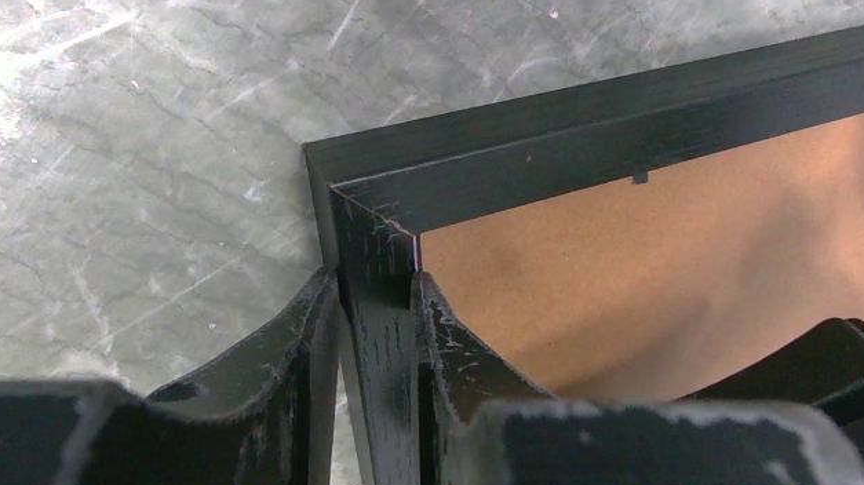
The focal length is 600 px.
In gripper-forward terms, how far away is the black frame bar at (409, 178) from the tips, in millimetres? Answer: 9
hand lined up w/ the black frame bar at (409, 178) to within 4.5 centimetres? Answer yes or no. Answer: Yes.
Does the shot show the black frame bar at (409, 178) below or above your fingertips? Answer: Above.
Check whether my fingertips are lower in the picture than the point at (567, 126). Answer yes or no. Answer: Yes.
